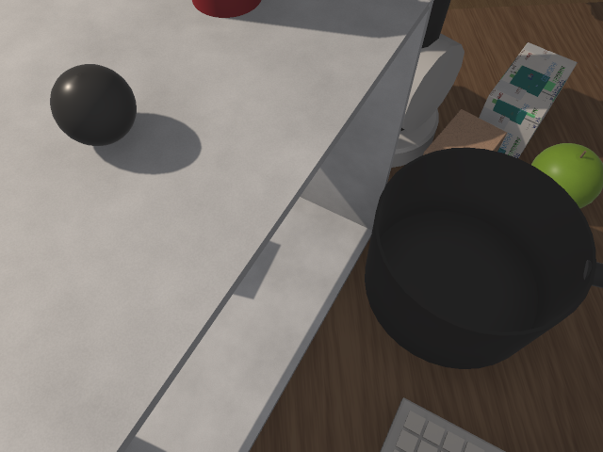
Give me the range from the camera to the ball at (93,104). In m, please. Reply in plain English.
The camera is separated from the ball at (93,104) by 0.225 m.
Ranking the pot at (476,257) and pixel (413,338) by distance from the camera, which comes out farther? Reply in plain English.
Of the pot at (476,257) and pixel (413,338), the camera is farther from the pot at (476,257).
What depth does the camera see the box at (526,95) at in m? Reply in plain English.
The range from the camera to the box at (526,95) is 0.586 m.
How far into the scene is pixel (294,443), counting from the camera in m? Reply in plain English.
The z-distance from the camera to pixel (294,443) is 0.462 m.
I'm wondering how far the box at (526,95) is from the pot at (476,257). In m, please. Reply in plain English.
The segment joining the pot at (476,257) and the box at (526,95) has a length of 0.207 m.
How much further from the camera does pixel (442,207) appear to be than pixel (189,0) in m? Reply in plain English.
How much farther pixel (442,207) is than pixel (189,0) from the camera: 0.267 m.
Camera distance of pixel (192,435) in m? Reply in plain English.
The depth at pixel (192,435) is 0.459 m.
